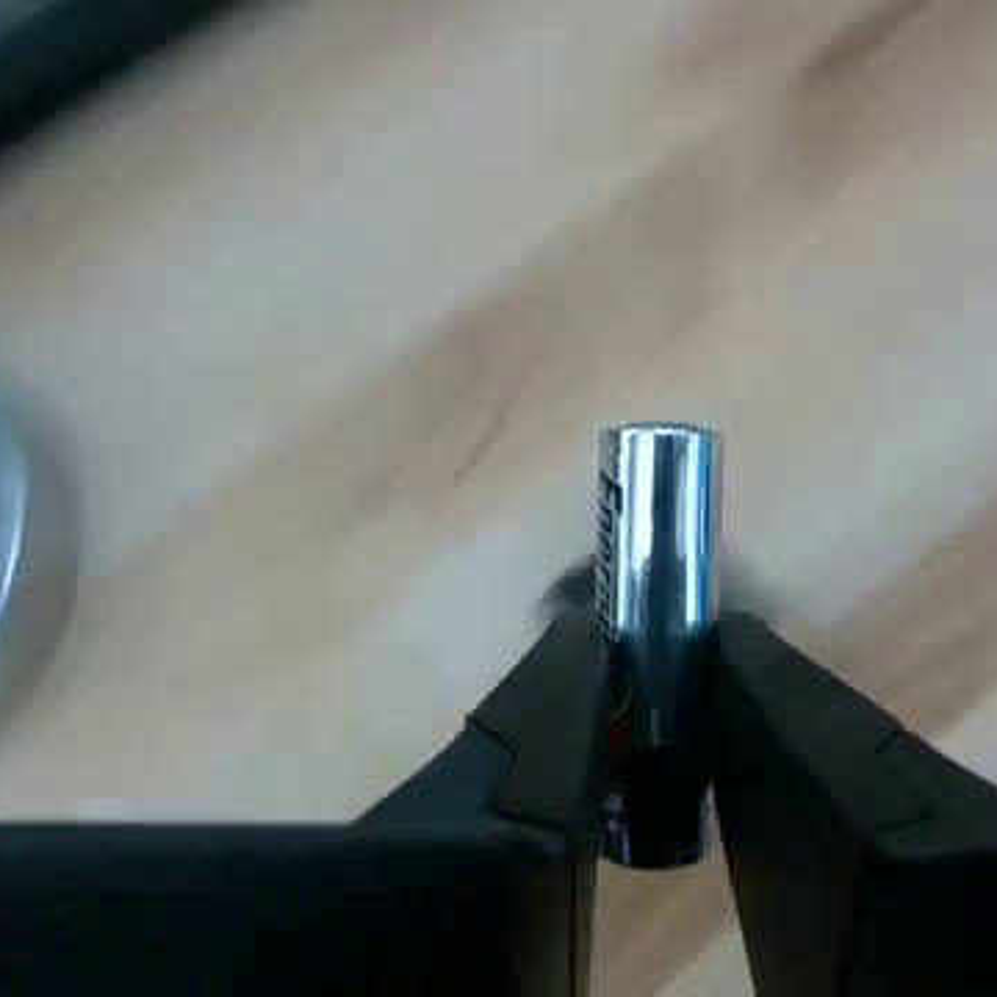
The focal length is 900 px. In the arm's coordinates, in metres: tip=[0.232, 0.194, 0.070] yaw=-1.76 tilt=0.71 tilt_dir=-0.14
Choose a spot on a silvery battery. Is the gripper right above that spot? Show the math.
Silvery battery: at (654, 541)
Spot straight below the gripper: (656, 664)
Gap right in the picture ≈ 0.000 m
Gap up in the picture ≈ 0.010 m
Picture right, in the arm's axes = (cos(yaw), sin(yaw)) = (cos(-1.76), sin(-1.76)) = (-0.188, -0.982)
Picture up, in the arm's axes = (-sin(yaw), cos(yaw)) = (0.982, -0.188)
Move = gap right * picture right + gap up * picture up = 0.000 * (-0.188, -0.982) + 0.010 * (0.982, -0.188) = (0.010, -0.002) m
Target = tip + move = (0.232, 0.194) + (0.010, -0.002) = (0.242, 0.192) m
Distance to move = sqrt(0.010^2 + (-0.002)^2) = 0.010 m
Lined up (within 0.02 m)? 0.010 < 0.02, so yes
